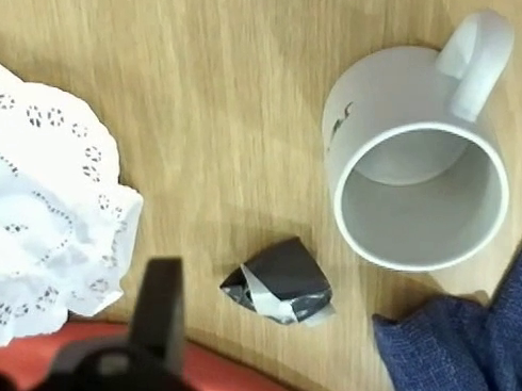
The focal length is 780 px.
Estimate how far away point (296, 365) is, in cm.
58.6
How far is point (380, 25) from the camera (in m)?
0.46
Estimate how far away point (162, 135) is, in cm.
50.1
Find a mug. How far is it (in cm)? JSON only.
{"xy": [411, 148], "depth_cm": 48.7}
